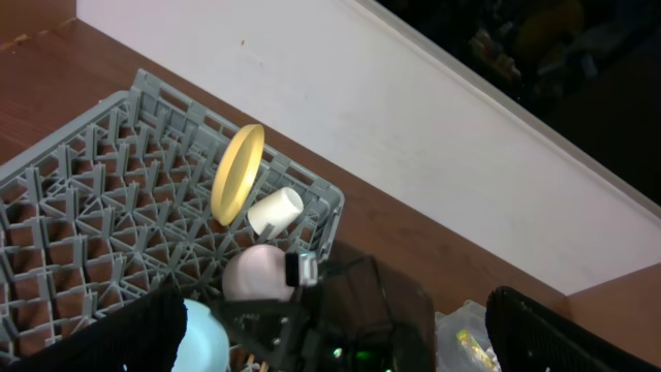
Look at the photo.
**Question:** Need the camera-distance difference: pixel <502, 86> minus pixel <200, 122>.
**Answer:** Depth-wise, pixel <502, 86> exceeds pixel <200, 122> by 15.6 centimeters.

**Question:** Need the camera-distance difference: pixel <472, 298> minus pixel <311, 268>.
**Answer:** Depth-wise, pixel <472, 298> exceeds pixel <311, 268> by 48.1 centimeters.

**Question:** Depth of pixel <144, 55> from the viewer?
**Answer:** Measured from the camera, pixel <144, 55> is 78.9 centimeters away.

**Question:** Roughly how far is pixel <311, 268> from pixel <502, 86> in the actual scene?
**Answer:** Measured point to point, pixel <311, 268> and pixel <502, 86> are 71.2 centimeters apart.

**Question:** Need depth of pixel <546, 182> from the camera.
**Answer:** Pixel <546, 182> appears at a camera distance of 82.9 centimeters.

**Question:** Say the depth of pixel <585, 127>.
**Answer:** Looking through the camera, pixel <585, 127> is about 83.4 centimeters away.

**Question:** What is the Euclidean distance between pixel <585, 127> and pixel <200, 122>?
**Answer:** The direct distance between pixel <585, 127> and pixel <200, 122> works out to 91.4 centimeters.

